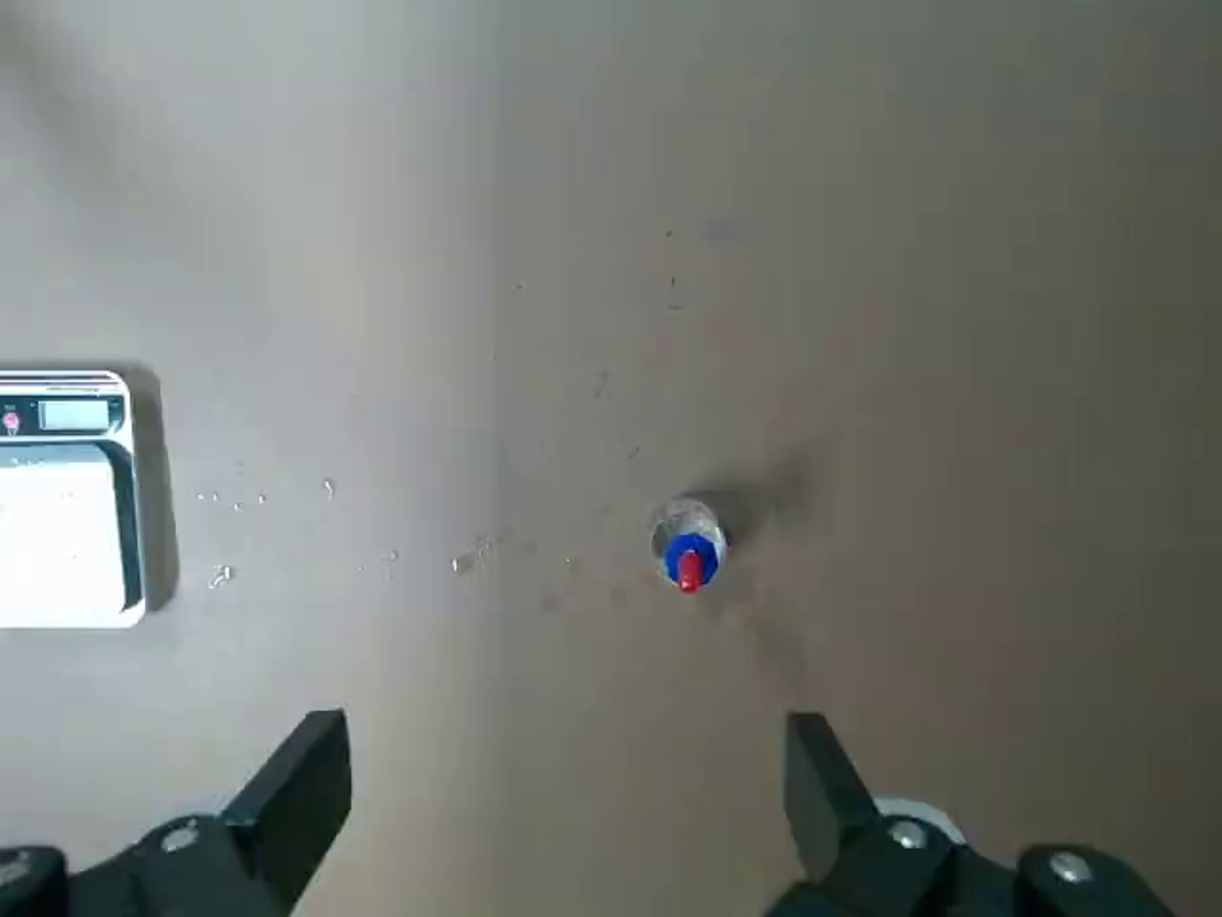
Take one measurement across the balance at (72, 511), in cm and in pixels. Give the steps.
Physical span ≈ 20.3 cm
Edges: (72, 371), (72, 627)
Span in the image = 627 - 371 = 256 px
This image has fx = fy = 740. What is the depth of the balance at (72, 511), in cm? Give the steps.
Depth = focal length × physical span / span in the image = 740 × 20.3 / 256 = 58.7 cm
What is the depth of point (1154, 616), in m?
0.59
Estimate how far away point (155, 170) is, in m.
0.57
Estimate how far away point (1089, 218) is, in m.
0.55
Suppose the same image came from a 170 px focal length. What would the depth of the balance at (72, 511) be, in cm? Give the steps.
Depth = focal length × physical span / span in the image = 170 × 20.3 / 256 = 13.5 cm
